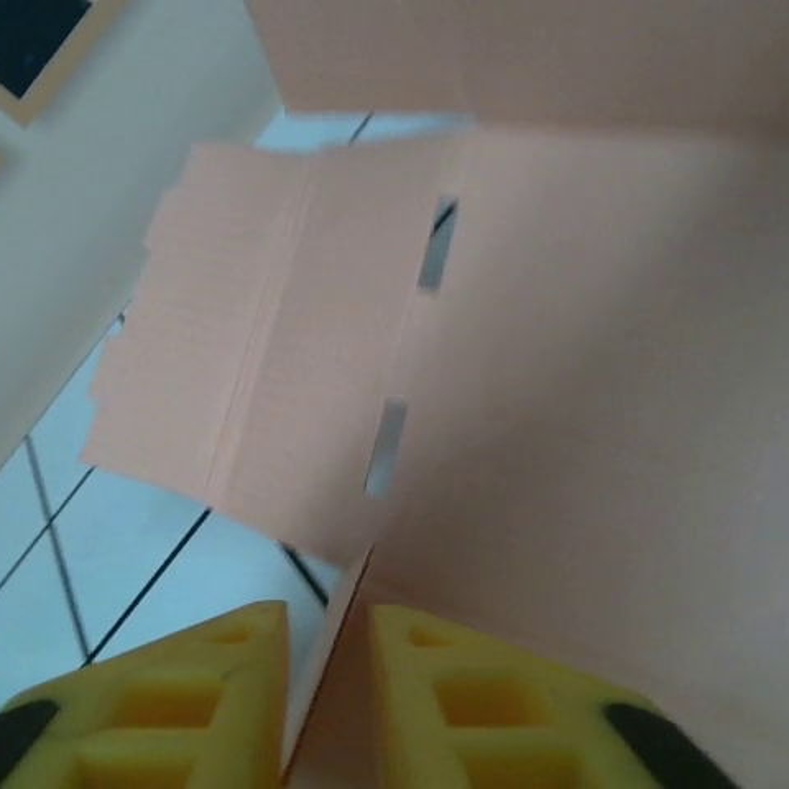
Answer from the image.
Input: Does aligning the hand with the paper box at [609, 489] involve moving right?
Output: yes
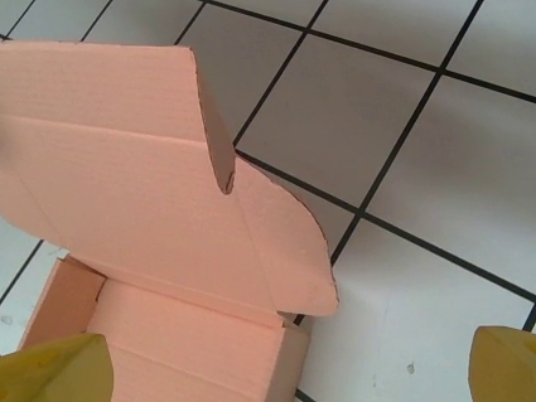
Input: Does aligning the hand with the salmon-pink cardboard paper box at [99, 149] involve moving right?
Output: no
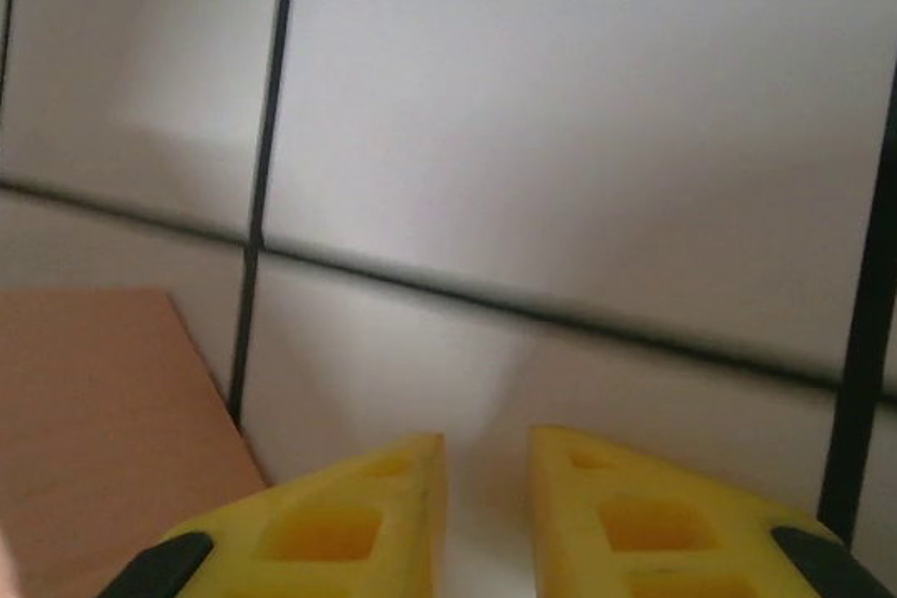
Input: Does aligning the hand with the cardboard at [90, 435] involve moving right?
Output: no
